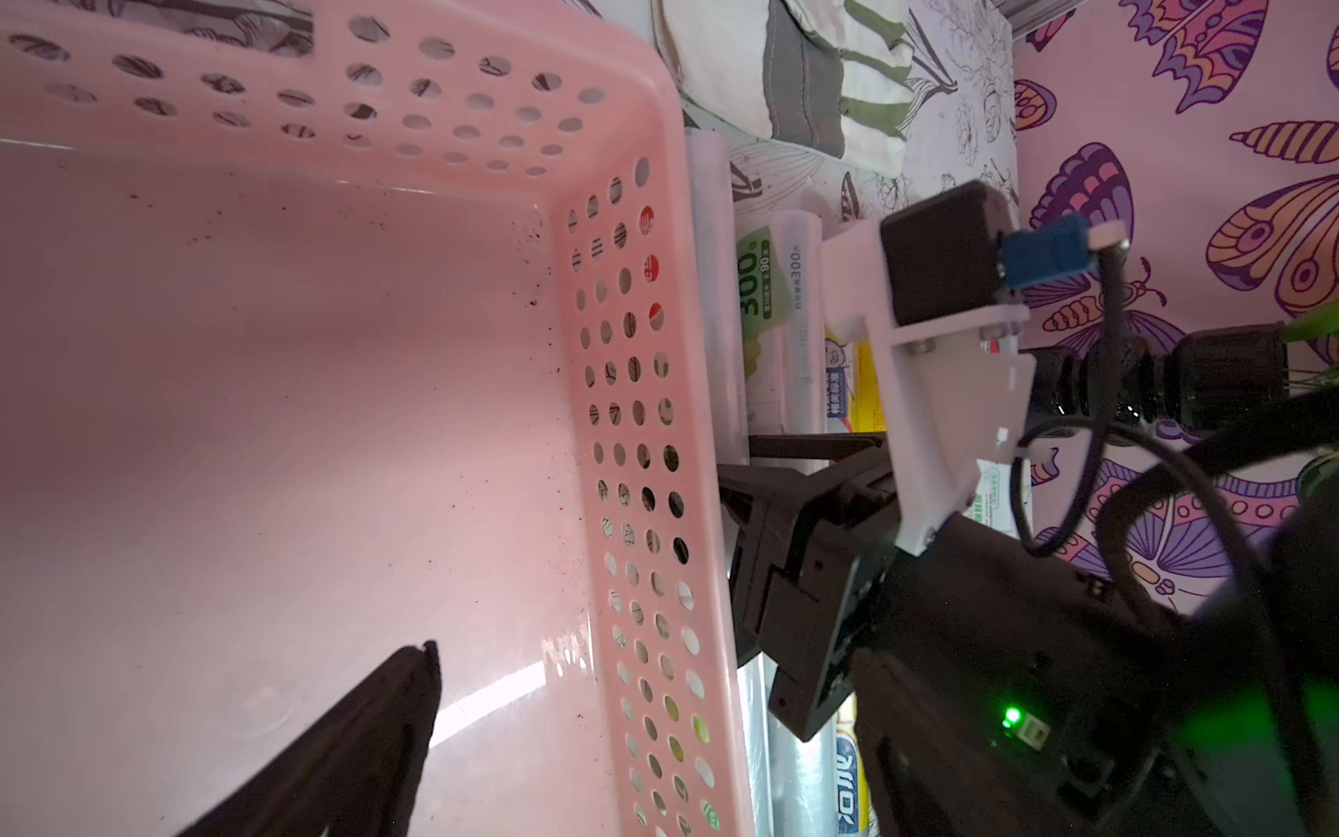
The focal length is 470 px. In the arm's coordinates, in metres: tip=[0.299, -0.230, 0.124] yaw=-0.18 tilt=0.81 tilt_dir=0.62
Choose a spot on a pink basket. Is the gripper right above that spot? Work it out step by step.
Pink basket: at (356, 420)
Going straight down, the gripper lands at: (483, 567)
Offset right in the picture: about -0.044 m
Offset up in the picture: about 0.052 m
Picture right, in the arm's axes = (cos(yaw), sin(yaw)) = (cos(-0.18), sin(-0.18)) = (0.984, -0.179)
Picture up, in the arm's axes = (-sin(yaw), cos(yaw)) = (0.179, 0.984)
Move = offset right * picture right + offset up * picture up = -0.044 * (0.984, -0.179) + 0.052 * (0.179, 0.984) = (-0.034, 0.059) m
Target = tip + move = (0.299, -0.230) + (-0.034, 0.059) = (0.265, -0.171) m
Length of the move = sqrt((-0.034)^2 + 0.059^2) = 0.068 m
Lined up (within 0.02 m)? 0.068 >= 0.02, so no
